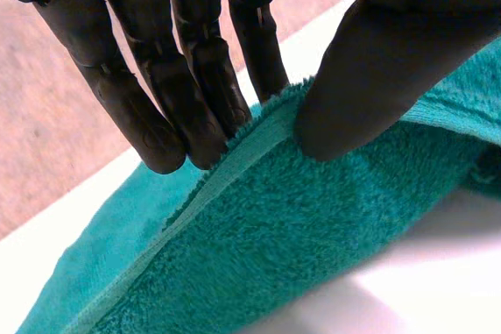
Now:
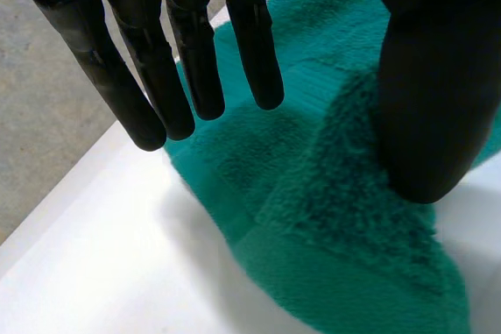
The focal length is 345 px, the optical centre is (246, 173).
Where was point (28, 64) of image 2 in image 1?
out of view
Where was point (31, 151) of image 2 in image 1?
out of view
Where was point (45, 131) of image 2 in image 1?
out of view
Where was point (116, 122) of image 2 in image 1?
[59, 201]
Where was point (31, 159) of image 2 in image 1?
out of view
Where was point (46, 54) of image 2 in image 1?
[2, 130]
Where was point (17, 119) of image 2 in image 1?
out of view
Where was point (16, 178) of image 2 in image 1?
out of view
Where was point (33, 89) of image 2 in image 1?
out of view
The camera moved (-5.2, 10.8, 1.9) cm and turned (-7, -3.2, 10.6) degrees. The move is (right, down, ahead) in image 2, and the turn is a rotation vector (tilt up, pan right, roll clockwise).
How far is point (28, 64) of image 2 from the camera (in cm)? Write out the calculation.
In image 1: out of view, so can't triangulate
Depth by eye: about 47.2 cm
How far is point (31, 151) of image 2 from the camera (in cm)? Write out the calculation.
In image 1: out of view, so can't triangulate
Depth by eye: about 49.5 cm
